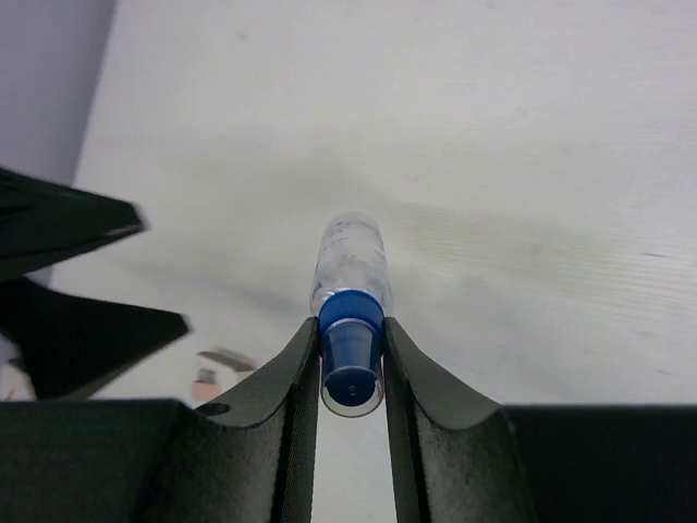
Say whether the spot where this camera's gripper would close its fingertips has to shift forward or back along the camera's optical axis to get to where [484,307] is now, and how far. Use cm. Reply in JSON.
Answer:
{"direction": "forward", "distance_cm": 13.1}

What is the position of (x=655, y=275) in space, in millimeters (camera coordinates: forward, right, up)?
(233, 164, -4)

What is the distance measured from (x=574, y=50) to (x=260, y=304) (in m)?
0.306

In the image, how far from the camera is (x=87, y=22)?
24.95 inches

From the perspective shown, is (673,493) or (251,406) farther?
(251,406)

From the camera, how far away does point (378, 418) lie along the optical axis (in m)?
0.309

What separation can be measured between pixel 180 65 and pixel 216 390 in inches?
15.32

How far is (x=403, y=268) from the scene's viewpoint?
1.034ft

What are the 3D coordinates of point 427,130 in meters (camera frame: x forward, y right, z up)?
(0.321, 0.053, 0.104)

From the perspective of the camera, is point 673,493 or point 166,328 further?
point 166,328

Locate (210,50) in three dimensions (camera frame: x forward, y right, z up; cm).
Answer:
(48.3, -16.7, 24.7)

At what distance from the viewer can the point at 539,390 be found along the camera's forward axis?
255mm

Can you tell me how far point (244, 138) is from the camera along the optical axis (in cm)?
42.9

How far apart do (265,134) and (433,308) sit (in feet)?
0.795

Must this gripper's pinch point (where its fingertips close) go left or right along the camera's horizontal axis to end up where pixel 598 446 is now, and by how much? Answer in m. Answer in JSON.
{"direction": "right", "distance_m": 0.020}

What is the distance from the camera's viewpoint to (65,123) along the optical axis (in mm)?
630

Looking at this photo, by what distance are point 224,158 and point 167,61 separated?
0.641 feet

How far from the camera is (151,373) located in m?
0.454

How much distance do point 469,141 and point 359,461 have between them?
0.799 feet

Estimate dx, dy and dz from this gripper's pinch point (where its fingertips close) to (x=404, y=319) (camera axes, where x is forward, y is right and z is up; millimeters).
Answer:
(159, 35, -19)

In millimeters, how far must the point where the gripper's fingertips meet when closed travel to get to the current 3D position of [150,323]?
135

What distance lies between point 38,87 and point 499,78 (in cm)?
63.7

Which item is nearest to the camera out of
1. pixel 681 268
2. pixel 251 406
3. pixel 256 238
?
pixel 251 406

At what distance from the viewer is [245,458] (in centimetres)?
4.9

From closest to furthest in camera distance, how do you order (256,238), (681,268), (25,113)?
(681,268)
(256,238)
(25,113)

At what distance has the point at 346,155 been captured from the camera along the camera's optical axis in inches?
14.11

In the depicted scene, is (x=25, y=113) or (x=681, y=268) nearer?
(x=681, y=268)
